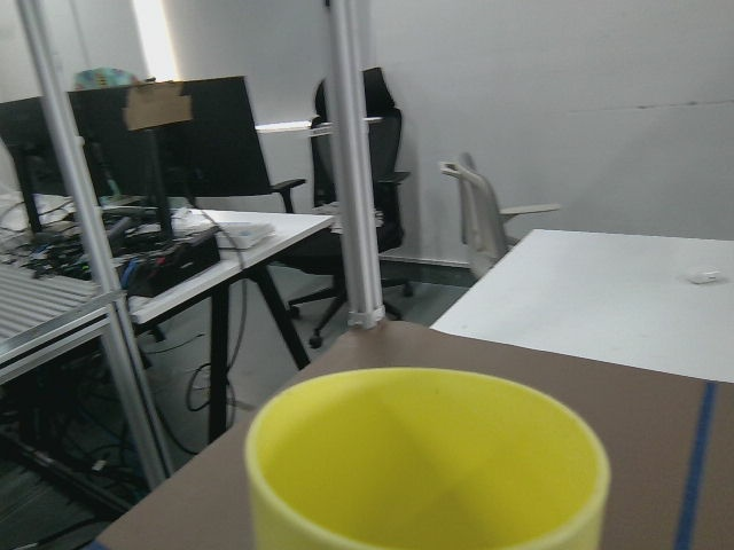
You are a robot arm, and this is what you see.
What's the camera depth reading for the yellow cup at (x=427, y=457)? Around 14.4 cm.
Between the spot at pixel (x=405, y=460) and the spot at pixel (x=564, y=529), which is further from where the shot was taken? I'd go with the spot at pixel (x=405, y=460).
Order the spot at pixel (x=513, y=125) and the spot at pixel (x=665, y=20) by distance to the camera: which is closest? The spot at pixel (x=665, y=20), by the look of it.
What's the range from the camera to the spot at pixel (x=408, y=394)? Approximately 14.7 cm.
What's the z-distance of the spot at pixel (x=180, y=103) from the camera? Maybe 136.9 cm.
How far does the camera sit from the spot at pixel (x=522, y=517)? It's 12.4 cm away.
